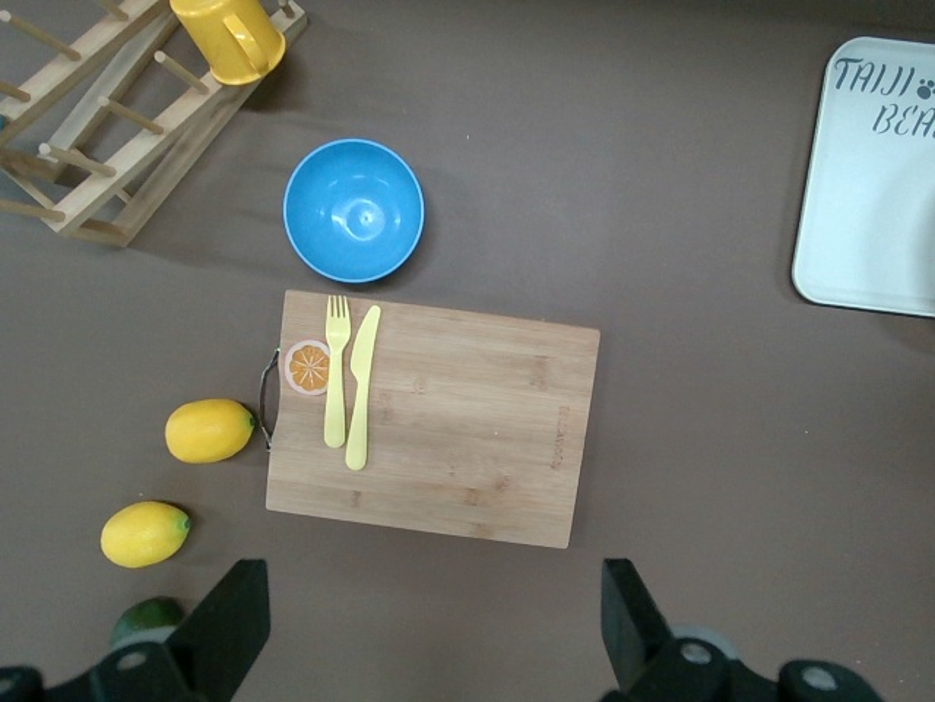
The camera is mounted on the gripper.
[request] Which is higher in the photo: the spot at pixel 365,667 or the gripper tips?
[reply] In the photo, the gripper tips appear higher than the spot at pixel 365,667.
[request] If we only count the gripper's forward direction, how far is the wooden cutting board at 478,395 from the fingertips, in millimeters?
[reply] Looks like 424 mm.
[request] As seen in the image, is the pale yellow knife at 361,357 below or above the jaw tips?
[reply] In the image, the pale yellow knife at 361,357 is above the jaw tips.
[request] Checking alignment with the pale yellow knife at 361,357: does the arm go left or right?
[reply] It's left for the pale yellow knife at 361,357.
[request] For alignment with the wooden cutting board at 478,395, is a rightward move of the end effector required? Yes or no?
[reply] yes
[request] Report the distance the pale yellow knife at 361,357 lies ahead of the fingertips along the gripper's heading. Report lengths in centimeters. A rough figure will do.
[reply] Approx. 42 cm.
